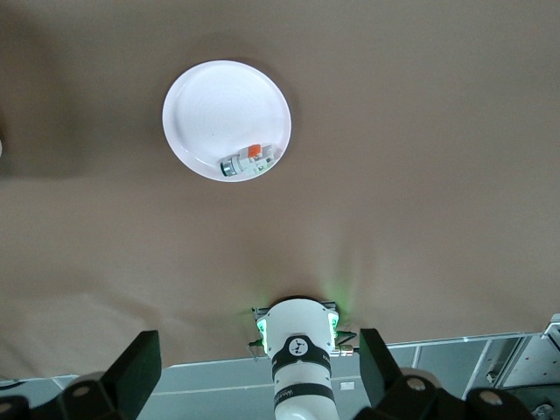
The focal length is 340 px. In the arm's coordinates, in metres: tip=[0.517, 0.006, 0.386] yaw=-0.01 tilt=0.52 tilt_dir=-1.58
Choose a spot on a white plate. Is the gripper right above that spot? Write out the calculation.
White plate: pixel (224, 107)
Spot straight below the gripper: (270, 92)
Offset right in the image: about -0.067 m
Offset up in the image: about -0.021 m
Image right, in the arm's axes = (cos(yaw), sin(yaw)) = (cos(-0.01), sin(-0.01)) = (1.000, -0.010)
Image up, in the arm's axes = (-sin(yaw), cos(yaw)) = (0.010, 1.000)
Move = offset right * image right + offset up * image up = -0.067 * (1.000, -0.010) + (-0.021) * (0.010, 1.000) = (-0.067, -0.020) m
New position = tip + move = (0.517, 0.006) + (-0.067, -0.020) = (0.450, -0.014) m
Length of the move = sqrt((-0.067)^2 + (-0.020)^2) = 0.070 m
Lined up (within 0.02 m)? 0.070 >= 0.02, so no
